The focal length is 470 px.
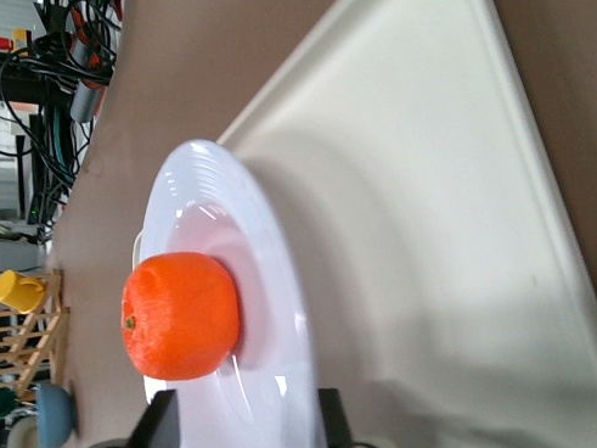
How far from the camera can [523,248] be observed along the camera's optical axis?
0.450 feet

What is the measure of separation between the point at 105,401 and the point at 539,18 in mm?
690

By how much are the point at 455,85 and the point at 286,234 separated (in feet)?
0.376

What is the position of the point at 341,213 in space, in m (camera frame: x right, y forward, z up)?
(0.018, 0.205, 0.004)

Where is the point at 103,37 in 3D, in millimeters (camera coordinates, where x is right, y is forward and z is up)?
(-239, 571, 229)

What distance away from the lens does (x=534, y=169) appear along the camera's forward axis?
0.132 metres

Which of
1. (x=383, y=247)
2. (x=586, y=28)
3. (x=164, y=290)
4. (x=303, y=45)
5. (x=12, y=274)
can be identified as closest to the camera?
(x=586, y=28)

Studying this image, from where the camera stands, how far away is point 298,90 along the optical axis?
0.229 m

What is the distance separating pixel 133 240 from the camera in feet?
1.641

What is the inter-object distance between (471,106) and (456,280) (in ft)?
0.183

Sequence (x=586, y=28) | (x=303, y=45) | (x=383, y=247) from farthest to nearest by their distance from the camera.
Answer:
(x=303, y=45)
(x=383, y=247)
(x=586, y=28)

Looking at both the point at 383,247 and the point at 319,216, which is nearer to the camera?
the point at 383,247

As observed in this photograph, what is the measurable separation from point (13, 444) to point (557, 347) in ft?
4.289

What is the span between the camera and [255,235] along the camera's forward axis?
193 mm

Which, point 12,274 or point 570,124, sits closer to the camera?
point 570,124

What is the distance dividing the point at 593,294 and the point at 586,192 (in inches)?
1.05

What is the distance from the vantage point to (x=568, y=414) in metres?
0.127

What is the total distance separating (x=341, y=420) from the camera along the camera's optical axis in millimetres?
134

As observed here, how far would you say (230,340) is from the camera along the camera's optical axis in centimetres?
25.8

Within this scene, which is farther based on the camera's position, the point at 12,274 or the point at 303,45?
the point at 12,274

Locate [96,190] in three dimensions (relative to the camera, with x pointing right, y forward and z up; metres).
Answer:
(-0.287, 0.656, 0.047)

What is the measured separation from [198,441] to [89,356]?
52.7 centimetres

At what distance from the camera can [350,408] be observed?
0.203 meters
